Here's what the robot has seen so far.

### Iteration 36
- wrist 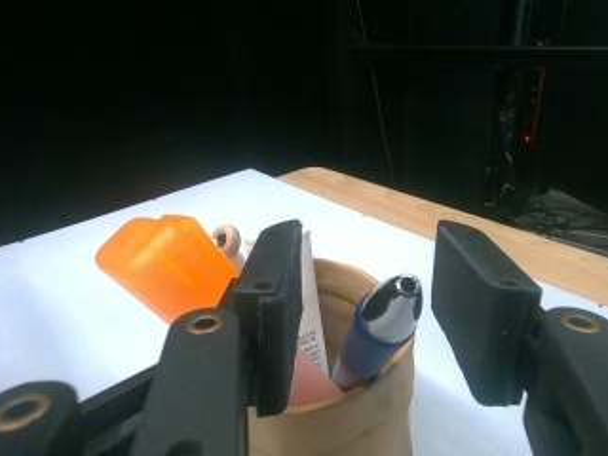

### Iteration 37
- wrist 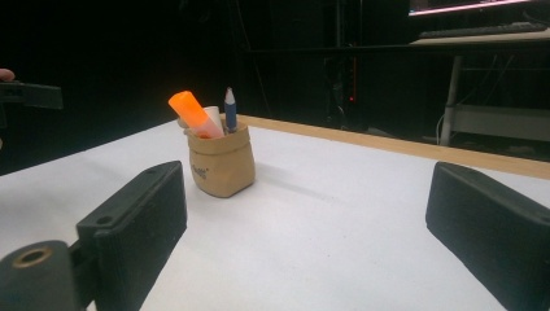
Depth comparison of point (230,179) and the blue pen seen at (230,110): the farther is point (230,179).
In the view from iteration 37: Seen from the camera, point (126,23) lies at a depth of 115 centimetres.
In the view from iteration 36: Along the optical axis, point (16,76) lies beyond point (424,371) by 66 centimetres.
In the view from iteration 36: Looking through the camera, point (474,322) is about 8 centimetres away.
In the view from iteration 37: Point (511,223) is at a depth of 6 centimetres.
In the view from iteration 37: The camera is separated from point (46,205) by 36 centimetres.
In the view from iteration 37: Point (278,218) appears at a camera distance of 29 centimetres.
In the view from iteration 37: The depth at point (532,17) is 117 centimetres.
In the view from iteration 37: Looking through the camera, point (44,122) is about 100 centimetres away.
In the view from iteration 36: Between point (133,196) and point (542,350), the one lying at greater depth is point (133,196).
